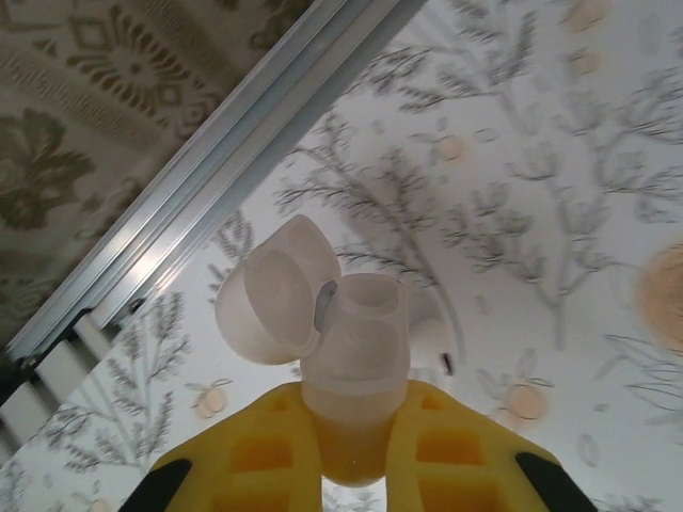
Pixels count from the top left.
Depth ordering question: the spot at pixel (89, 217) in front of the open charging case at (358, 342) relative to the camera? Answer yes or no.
No.
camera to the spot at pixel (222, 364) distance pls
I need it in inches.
Approximately 6.5 in.
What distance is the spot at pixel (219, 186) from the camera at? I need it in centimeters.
Approximately 19.0 cm.
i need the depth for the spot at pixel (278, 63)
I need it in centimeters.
Approximately 19.5 cm.
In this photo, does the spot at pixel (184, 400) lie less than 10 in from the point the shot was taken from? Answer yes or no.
Yes.
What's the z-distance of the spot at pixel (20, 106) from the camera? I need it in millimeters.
Approximately 157 mm.
